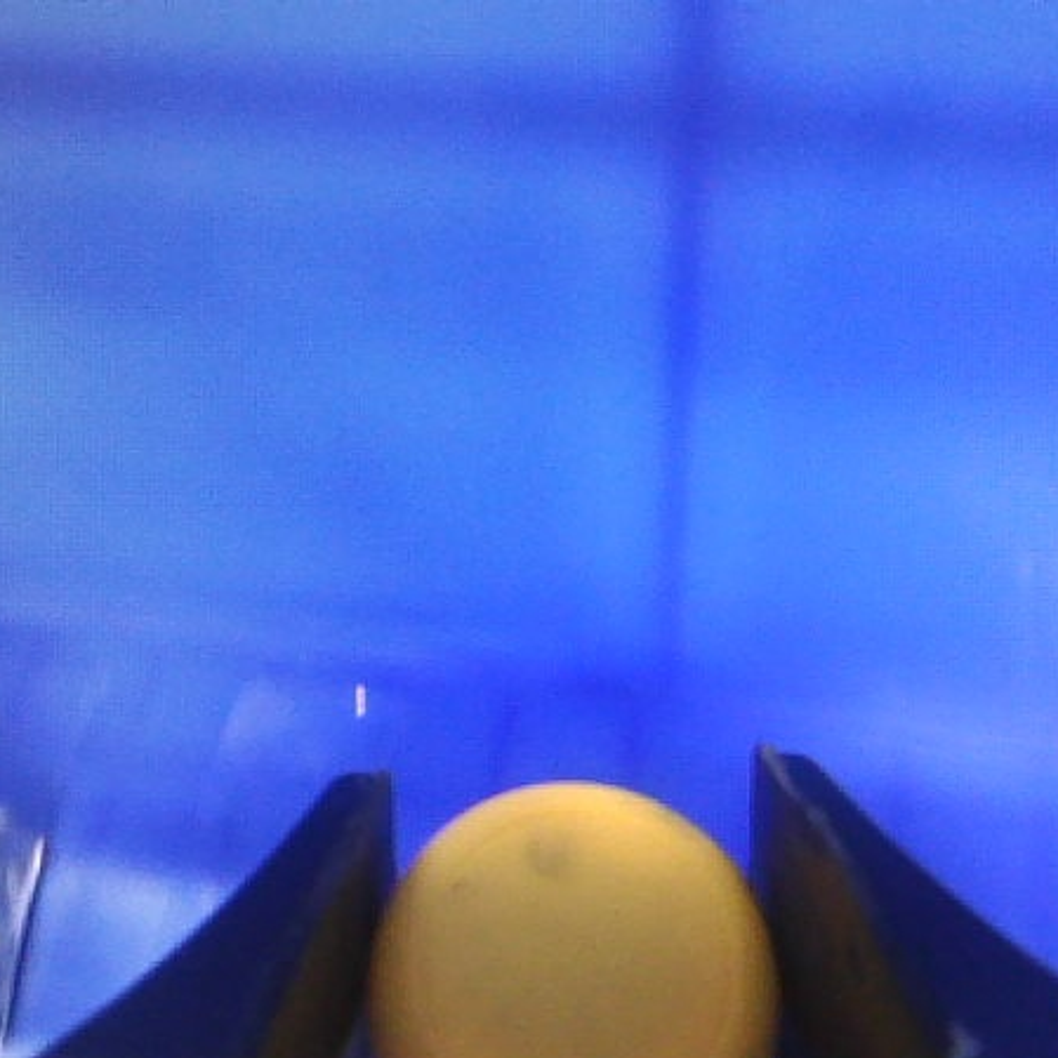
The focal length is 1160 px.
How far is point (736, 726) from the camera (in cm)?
19.2
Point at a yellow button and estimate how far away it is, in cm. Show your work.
Location: (571, 971)
Endpoints: (373, 956), (771, 956)
Size in pixels = 771 - 373 = 398 px
True size ≈ 3.4 cm
Depth = focal length * true size / size in pixels = 1160 * 3.4 / 398 = 9.9 cm
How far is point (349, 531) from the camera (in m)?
0.183
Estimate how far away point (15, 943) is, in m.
0.181
